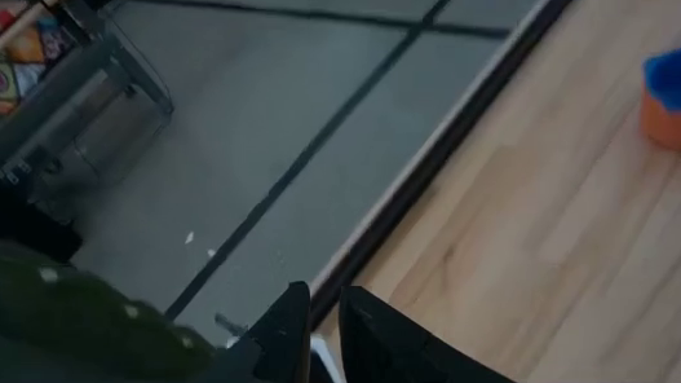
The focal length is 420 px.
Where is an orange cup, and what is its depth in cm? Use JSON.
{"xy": [673, 124], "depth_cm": 35.7}
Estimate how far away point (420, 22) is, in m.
2.019
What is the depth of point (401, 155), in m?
1.608
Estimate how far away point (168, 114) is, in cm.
256.0
